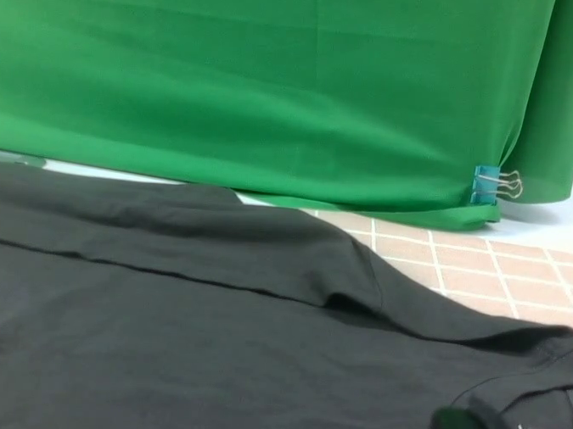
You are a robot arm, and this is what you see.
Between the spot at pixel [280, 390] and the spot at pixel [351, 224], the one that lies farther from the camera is the spot at pixel [351, 224].
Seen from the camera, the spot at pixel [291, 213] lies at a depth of 572 mm.
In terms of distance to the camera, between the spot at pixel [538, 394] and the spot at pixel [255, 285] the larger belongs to the spot at pixel [255, 285].
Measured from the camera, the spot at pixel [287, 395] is 404 mm away.
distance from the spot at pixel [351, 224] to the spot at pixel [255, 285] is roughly 144 mm
